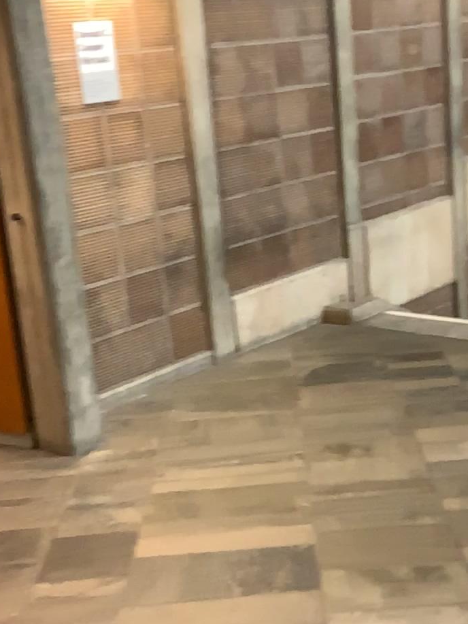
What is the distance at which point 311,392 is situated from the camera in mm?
4871

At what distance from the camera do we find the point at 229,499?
3.89m

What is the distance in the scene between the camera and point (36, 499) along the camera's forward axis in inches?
160

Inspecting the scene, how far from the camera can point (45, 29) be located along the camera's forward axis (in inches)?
182

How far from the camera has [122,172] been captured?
4968 mm

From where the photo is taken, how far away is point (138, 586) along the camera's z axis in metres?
3.33

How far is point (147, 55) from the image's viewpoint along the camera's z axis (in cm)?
493

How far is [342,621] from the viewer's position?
3.02 meters
